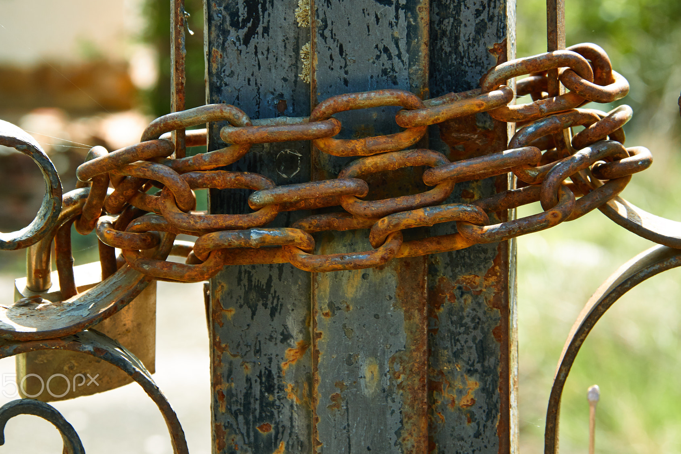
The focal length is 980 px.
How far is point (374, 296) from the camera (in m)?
0.330
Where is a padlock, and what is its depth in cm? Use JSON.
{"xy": [118, 326], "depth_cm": 36.6}
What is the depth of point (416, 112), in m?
0.306
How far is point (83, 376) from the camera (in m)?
0.369
